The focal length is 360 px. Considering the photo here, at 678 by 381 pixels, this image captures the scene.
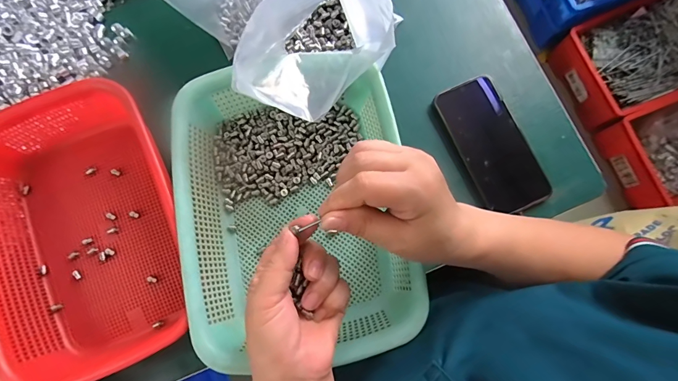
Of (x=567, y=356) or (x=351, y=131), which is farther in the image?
(x=351, y=131)

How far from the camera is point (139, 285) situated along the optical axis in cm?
41.0

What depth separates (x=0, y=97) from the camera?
432 millimetres

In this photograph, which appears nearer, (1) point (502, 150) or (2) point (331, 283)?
(2) point (331, 283)

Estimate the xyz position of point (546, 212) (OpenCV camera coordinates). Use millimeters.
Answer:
(236, 25, 416)

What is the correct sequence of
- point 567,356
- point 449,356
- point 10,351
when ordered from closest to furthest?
point 567,356 → point 449,356 → point 10,351

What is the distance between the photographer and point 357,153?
26.7 centimetres

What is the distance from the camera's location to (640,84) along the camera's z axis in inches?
44.42

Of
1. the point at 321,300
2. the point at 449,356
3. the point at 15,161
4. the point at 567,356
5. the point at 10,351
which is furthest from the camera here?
the point at 15,161

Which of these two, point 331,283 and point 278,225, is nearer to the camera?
point 331,283

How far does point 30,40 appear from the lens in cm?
44.9

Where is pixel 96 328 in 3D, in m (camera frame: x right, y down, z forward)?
(-0.271, 0.154, 0.401)

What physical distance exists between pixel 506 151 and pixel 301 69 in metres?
0.246

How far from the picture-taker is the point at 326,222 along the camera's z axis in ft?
0.841

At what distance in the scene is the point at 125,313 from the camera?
0.402m

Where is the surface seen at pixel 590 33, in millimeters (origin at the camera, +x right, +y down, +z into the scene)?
(807, -505, 1194)

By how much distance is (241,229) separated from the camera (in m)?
0.416

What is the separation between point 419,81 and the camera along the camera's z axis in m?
0.457

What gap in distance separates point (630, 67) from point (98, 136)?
1.399m

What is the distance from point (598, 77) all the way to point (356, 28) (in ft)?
3.611

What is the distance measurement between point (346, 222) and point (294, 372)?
119 mm

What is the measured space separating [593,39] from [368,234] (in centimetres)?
132.0

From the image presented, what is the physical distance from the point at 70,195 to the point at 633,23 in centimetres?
155.3
